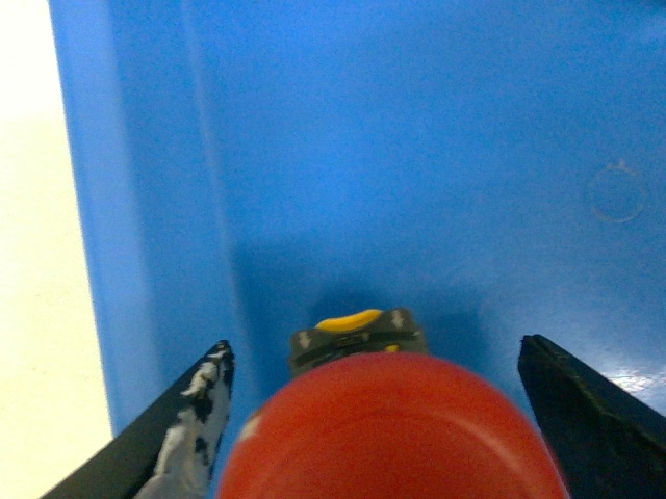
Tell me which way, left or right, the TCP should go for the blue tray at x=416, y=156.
right

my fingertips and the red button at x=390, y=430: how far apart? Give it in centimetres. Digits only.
4.2

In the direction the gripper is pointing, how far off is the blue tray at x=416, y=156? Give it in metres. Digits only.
0.040

